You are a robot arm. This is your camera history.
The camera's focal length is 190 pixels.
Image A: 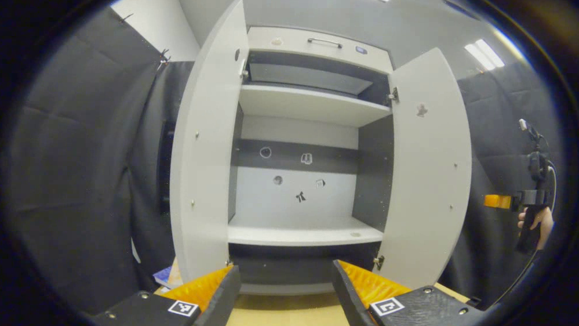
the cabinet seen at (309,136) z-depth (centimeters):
77.6
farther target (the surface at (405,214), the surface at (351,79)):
surface at (351,79)
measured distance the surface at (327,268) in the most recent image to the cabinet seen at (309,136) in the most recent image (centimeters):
60.9
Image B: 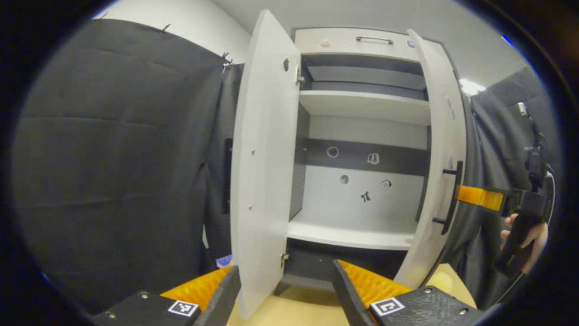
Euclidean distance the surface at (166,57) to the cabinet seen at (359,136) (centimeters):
119.7
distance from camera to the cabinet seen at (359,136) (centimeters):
72.9
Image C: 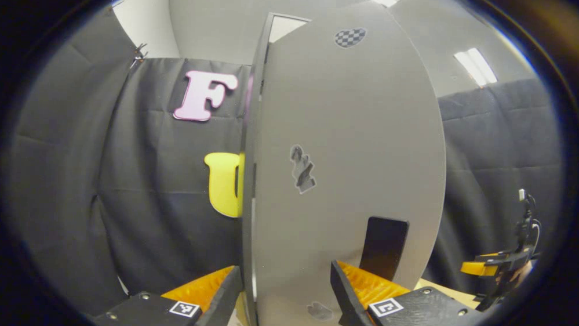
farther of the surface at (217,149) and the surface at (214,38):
surface at (214,38)
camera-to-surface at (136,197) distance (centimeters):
57.5
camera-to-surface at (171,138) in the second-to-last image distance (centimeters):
89.7
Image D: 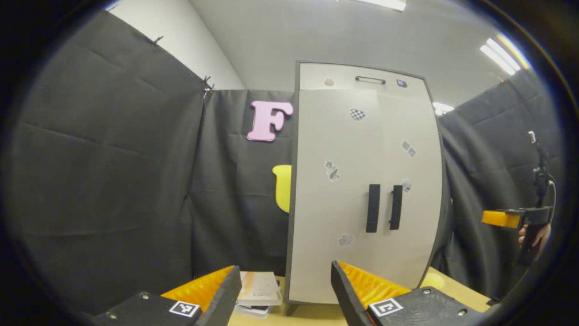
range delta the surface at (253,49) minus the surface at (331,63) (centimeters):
110.3
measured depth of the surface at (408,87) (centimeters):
62.8
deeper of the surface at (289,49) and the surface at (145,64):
surface at (289,49)
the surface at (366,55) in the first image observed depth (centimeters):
53.0
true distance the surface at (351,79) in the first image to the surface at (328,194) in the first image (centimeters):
56.0
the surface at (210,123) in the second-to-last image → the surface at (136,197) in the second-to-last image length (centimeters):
50.3
